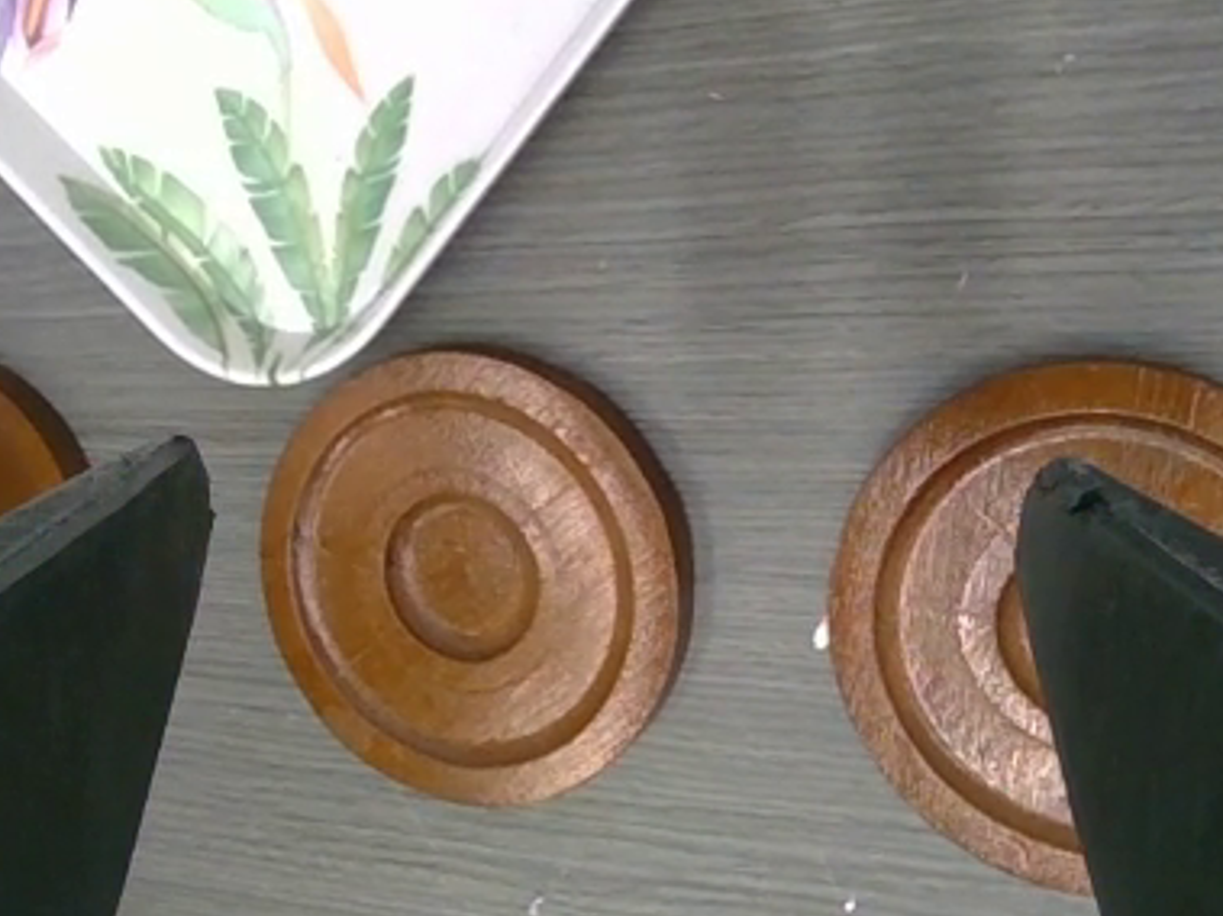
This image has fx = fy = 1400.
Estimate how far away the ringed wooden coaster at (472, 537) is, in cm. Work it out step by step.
True size: about 10.7 cm
Opposite edges: (475, 356), (475, 801)
Size in pixels = 801 - 356 = 445 px
Distance = focal length * true size / size in pixels = 1400 * 10.7 / 445 = 33.7 cm
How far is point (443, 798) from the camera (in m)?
0.33
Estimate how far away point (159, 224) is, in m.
0.35
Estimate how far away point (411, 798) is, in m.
0.35
